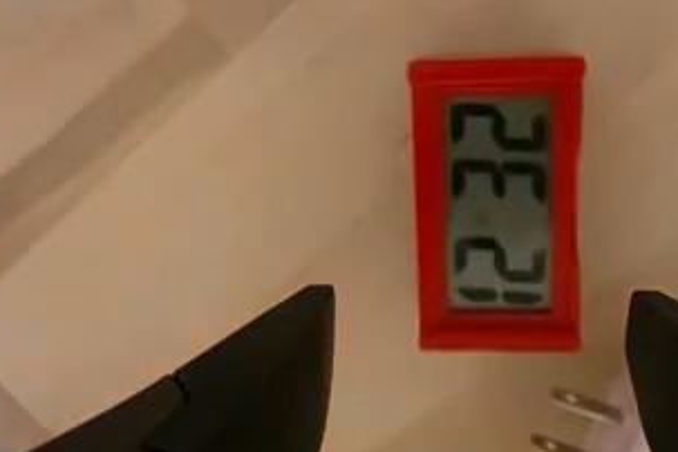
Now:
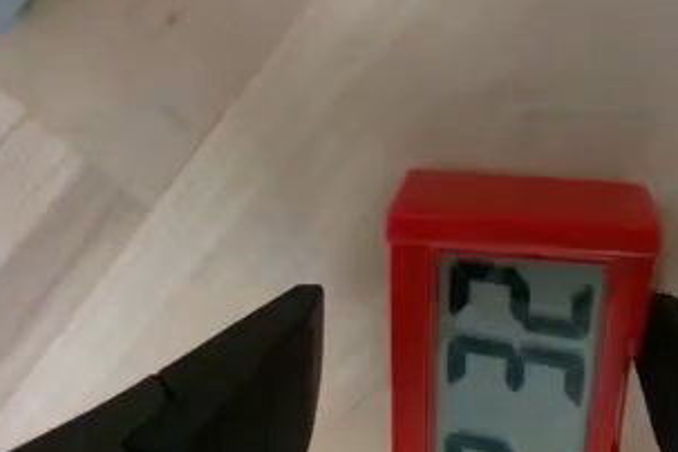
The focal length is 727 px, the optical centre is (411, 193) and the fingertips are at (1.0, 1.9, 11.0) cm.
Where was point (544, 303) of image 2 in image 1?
[514, 128]
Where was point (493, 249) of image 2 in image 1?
[480, 83]
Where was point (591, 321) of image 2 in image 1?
[546, 137]
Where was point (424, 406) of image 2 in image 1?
[439, 217]
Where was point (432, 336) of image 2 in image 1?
[442, 161]
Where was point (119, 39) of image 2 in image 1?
out of view
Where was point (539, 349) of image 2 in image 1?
[513, 163]
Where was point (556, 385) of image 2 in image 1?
[527, 190]
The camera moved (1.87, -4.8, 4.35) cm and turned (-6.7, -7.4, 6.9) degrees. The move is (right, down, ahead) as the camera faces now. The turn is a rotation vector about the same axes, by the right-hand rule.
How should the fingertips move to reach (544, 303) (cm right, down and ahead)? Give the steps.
Same point in image 1: (514, 128)
Lens distortion: small
With the camera's turn undone = (514, 128) rotated by (6.7, 7.4, -6.9) degrees = (601, 20)
Parallax in y = 20 - 303 = -283 px
Pixels from centre = 20 - 193 = -173 px
Depth = (focal length * move down - pixels from centre * move ahead) / parallax = (727 * (-4.8) - (-173) * 4.35) / (-283) = (-3489.6 - (-752.55)) / (-283) = -2737.05 / (-283) = 9.7 cm
Right of the camera = (x - centre x) * depth / focal length = (544 - 411) * 9.7 / 727 = 1.8 cm
Down from the camera = (y - centre y) * depth / focal length = (303 - 193) * 9.7 / 727 = 1.5 cm
From the fingertips = (right, down, depth) - fingertips = (1.8, 1.5, 9.7) - (1.0, 1.9, 11.0) = (0.8, -0.4, -1.3) cm
If I closed now, would that point be between the fingertips? yes
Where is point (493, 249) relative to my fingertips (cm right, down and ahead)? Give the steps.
Same point in image 1: (480, 83)
Lens distortion: small
With the camera's turn undone = (480, 83) rotated by (6.7, 7.4, -6.9) degrees = (560, -23)
Parallax in y = -23 - 249 = -272 px
Pixels from centre = -23 - 193 = -216 px
Depth = (focal length * move down - pixels from centre * move ahead) / parallax = (727 * (-4.8) - (-216) * 4.35) / (-272) = (-3489.6 - (-939.6)) / (-272) = -2550 / (-272) = 9.4 cm
Right of the camera = (x - centre x) * depth / focal length = (493 - 411) * 9.4 / 727 = 1.1 cm
Down from the camera = (y - centre y) * depth / focal length = (249 - 193) * 9.4 / 727 = 0.7 cm
From the fingertips = (right, down, depth) - fingertips = (1.1, 0.7, 9.4) - (1.0, 1.9, 11.0) = (0.1, -1.2, -1.6) cm
If I closed now, would that point be between the fingertips? maybe
